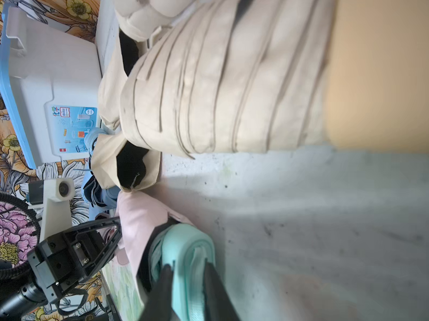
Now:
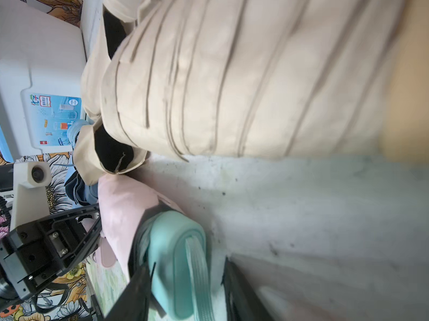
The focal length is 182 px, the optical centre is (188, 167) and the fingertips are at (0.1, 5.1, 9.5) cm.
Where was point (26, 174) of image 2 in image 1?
[54, 190]
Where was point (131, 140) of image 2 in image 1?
[146, 143]
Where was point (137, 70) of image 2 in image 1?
[152, 86]
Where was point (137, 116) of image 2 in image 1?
[152, 123]
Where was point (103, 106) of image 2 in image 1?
[122, 115]
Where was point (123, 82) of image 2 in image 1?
[140, 95]
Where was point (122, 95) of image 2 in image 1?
[139, 106]
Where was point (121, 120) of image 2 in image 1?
[138, 126]
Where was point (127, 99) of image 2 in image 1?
[143, 109]
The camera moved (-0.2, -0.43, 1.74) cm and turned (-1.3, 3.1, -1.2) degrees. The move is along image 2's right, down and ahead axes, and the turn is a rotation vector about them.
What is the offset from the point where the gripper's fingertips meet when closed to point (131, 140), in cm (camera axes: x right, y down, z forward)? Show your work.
Same point in image 1: (146, 143)
Lens distortion: small
With the camera's turn undone = (146, 143) rotated by (1.3, -3.1, 1.2) degrees = (136, 137)
Disparity in x = 136 - 131 = 5 px, too small to triangulate
Estimated depth ~ 10.6 cm
Right of the camera = (x - centre x) * depth / focal length = (131 - 188) * 10.6 / 182 = -3.3 cm
Down from the camera = (y - centre y) * depth / focal length = (140 - 167) * 10.6 / 182 = -1.6 cm
From the fingertips = (right, down, depth) - fingertips = (-3.3, -1.6, 10.6) - (0.1, 5.1, 9.5) = (-3.4, -6.7, 1.1) cm
Between the fingers? no
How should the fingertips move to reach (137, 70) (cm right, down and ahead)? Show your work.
Same point in image 1: (152, 86)
Lens distortion: small
With the camera's turn undone = (152, 86) rotated by (1.3, -3.1, 1.2) degrees = (143, 79)
Disparity in y = 79 - 70 = 9 px, too small to triangulate
Estimated depth ~ 7.8 cm
Right of the camera ~ -2.2 cm
Down from the camera ~ -3.9 cm
From the fingertips = (right, down, depth) - fingertips = (-2.2, -3.9, 7.8) - (0.1, 5.1, 9.5) = (-2.3, -9.0, -1.7) cm
Between the fingers? no
